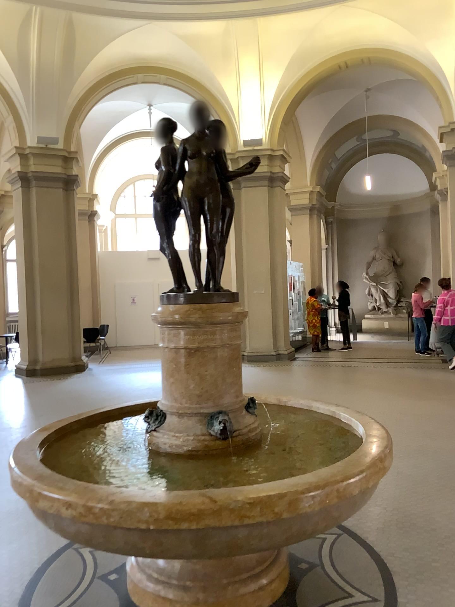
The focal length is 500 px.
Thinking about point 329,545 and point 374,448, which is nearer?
point 374,448

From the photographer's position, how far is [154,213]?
8.74 feet

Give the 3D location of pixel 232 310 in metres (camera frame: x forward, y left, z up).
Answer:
(2.62, -0.02, -0.05)

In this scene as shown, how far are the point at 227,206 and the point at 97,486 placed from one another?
157 centimetres

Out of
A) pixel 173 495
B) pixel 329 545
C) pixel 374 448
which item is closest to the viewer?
pixel 173 495

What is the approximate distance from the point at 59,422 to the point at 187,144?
1768 millimetres

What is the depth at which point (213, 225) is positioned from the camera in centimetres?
264

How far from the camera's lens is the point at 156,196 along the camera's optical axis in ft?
8.79

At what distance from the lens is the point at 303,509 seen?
1931mm

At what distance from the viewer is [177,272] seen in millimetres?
2674

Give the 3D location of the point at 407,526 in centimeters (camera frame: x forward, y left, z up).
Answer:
(323, -115, -144)

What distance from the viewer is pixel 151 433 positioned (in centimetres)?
261

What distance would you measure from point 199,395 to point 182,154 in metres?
1.25

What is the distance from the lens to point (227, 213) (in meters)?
2.77

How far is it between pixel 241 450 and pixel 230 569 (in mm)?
562

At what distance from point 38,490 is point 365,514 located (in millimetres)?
2233

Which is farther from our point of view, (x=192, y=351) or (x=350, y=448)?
(x=192, y=351)

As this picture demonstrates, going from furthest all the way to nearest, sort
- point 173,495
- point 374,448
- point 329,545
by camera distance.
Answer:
point 329,545 > point 374,448 > point 173,495

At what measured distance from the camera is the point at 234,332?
2.66 metres

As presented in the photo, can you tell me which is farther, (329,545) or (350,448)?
(329,545)

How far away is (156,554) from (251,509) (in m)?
0.41

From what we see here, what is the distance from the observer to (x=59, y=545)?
3.15 metres

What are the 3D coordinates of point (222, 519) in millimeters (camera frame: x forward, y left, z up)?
(1837, 21, -792)
